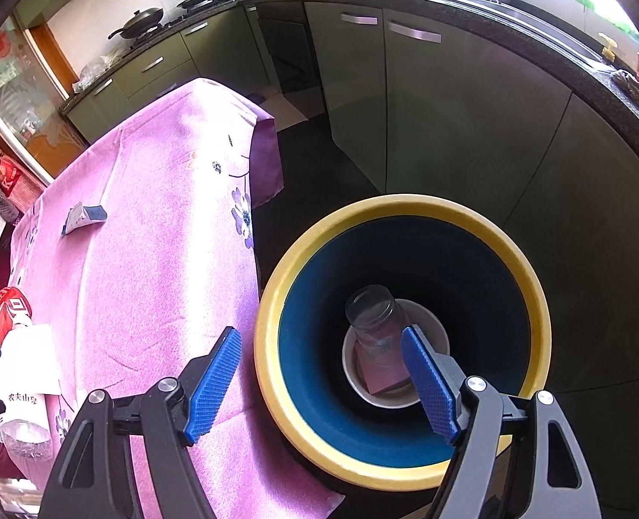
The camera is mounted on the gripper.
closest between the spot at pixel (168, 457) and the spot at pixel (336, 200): The spot at pixel (168, 457)
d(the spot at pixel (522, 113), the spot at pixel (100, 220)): 561 mm
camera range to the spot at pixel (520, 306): 174 mm
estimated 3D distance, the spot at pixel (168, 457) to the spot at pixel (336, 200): 1012 mm
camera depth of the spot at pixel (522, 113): 255 mm
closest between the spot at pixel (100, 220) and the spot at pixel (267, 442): The spot at pixel (267, 442)
